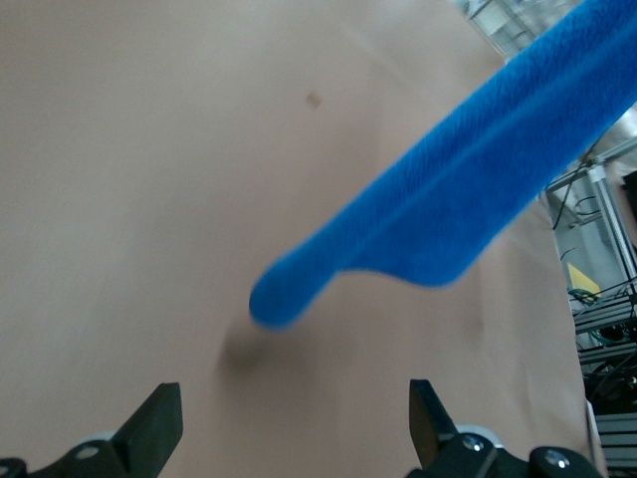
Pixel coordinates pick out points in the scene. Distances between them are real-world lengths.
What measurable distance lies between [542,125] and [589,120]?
1.10 inches

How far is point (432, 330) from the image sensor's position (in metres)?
0.563

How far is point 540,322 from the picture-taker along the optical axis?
0.762 meters

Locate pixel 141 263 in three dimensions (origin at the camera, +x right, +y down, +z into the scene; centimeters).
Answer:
(-17.1, 1.9, 36.5)

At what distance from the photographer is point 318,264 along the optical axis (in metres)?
0.280

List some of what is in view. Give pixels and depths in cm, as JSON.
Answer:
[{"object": "towel", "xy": [468, 198], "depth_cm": 26.7}]

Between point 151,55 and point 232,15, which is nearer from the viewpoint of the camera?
point 151,55

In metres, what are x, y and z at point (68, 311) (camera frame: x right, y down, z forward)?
(-0.208, 0.056, 0.314)

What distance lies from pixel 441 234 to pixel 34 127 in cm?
38.3

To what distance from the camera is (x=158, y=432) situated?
130 millimetres

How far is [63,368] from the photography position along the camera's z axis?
29.5cm

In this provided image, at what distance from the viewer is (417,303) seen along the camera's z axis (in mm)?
569

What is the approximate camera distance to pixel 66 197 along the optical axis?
35.1 centimetres

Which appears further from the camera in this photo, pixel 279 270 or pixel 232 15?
pixel 232 15

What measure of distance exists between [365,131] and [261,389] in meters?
0.489

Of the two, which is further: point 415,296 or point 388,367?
point 415,296

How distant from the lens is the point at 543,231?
3.204ft

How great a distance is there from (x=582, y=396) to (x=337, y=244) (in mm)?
728
